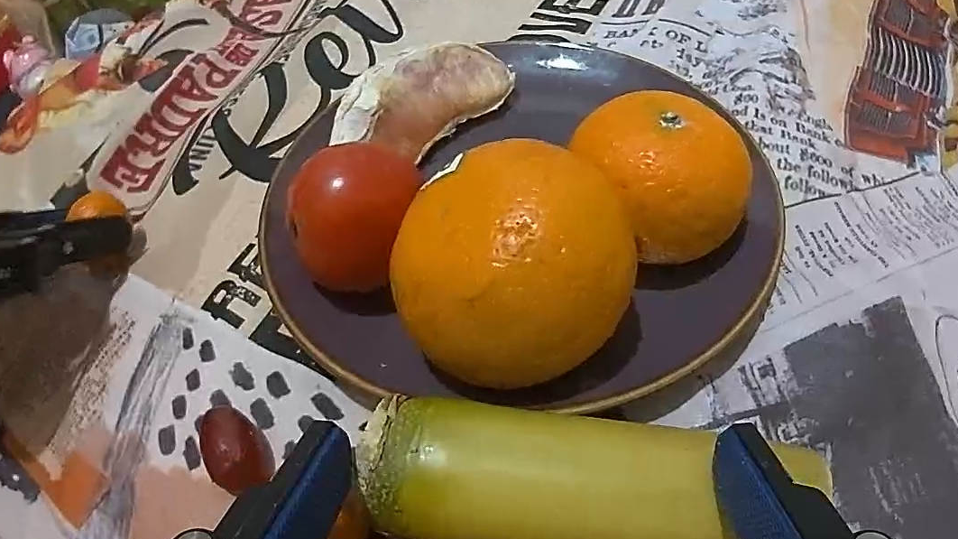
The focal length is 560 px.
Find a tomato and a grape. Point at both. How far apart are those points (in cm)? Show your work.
Tomato: at (353, 218), depth ≈ 15.6 cm
Grape: at (235, 448), depth ≈ 14.3 cm
Offset across the image ≈ 7.6 cm
Depth offset = 15.6 − 14.3 = 1.3 cm
Straight-line distance = √(offset across the image² + depth offset²) = √(7.6² + 1.3²) = 7.7 cm
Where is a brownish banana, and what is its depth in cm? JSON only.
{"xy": [438, 91], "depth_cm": 22.7}
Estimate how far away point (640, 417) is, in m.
0.157
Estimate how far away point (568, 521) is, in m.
0.113
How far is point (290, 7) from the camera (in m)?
0.367
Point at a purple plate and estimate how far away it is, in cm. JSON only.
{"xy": [736, 308], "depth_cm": 16.3}
